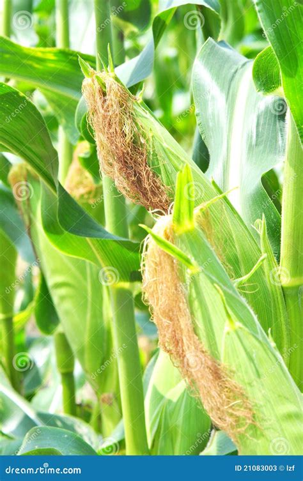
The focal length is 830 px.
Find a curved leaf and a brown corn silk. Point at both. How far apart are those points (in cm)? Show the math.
Curved leaf: at (238, 132), depth: about 81.2 cm
Brown corn silk: at (186, 340), depth: about 60.6 cm
Offset in the image plane: about 18.8 cm
Depth offset = 81.2 - 60.6 = 20.6 cm
Straight-line distance = sqrt(offset in the image plane^2 + depth offset^2) = sqrt(18.8^2 + 20.6^2) = 27.9 cm
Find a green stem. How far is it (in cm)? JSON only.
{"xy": [66, 372], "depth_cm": 113.8}
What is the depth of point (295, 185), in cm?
68.9
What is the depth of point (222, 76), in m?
0.84
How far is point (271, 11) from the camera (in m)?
0.64
